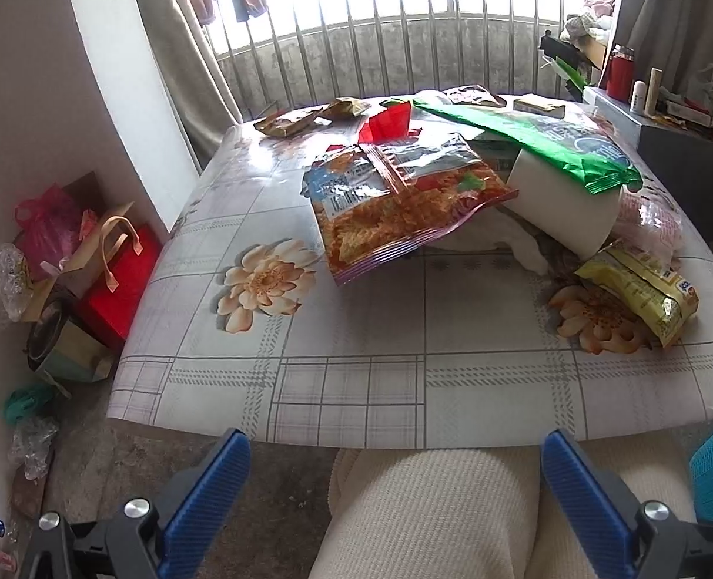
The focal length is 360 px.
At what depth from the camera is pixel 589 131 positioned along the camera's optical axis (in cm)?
27.5

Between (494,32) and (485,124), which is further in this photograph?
(494,32)

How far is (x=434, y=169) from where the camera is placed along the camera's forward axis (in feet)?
0.835

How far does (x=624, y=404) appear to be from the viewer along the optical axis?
16.8 cm

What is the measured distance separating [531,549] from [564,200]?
23.9 cm

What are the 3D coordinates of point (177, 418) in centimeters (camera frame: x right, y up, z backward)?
(-13.0, -8.7, -22.4)

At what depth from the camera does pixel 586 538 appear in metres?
0.061

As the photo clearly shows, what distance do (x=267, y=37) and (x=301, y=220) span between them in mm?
2070

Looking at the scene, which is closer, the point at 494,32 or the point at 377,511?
the point at 377,511

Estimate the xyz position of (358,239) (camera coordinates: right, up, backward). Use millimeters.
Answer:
(1, 34, -243)

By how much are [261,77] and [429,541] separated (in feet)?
7.899

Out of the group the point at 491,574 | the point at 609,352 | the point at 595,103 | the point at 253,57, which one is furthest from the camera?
the point at 253,57

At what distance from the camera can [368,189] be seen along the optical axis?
26.5 cm

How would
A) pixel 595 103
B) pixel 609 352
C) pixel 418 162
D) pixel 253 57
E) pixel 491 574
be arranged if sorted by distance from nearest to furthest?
1. pixel 491 574
2. pixel 609 352
3. pixel 418 162
4. pixel 595 103
5. pixel 253 57

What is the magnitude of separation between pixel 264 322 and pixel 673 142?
107.7cm

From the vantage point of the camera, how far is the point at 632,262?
0.216 meters

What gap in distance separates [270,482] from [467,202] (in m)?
0.631

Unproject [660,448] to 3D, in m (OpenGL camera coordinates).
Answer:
(0.197, -0.098, -0.155)

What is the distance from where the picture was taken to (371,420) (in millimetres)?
201

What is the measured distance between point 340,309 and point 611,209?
20.9 centimetres

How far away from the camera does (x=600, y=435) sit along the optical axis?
0.163 meters

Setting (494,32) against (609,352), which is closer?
(609,352)

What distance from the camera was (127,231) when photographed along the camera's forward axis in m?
0.885
